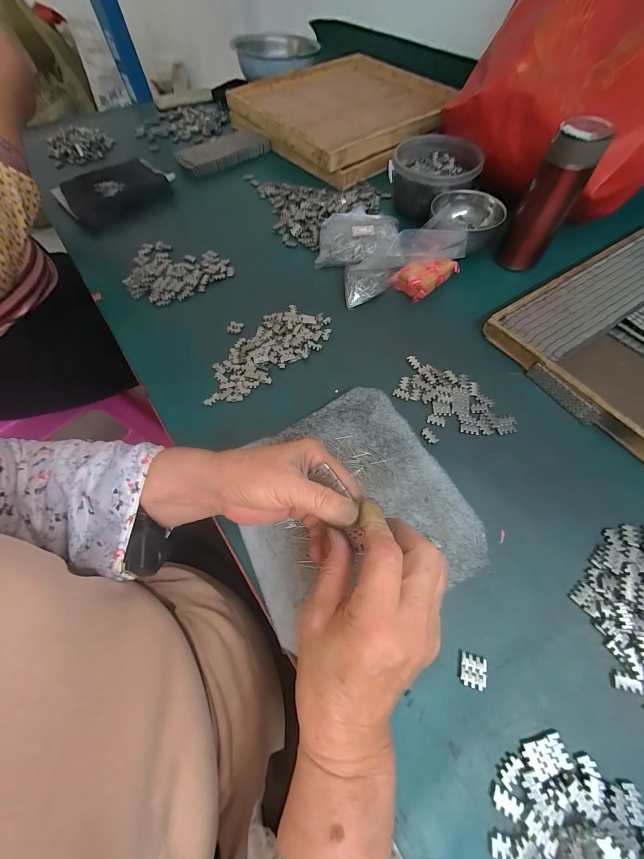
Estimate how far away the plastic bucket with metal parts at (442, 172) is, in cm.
53.0
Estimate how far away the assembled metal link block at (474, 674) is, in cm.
24.6
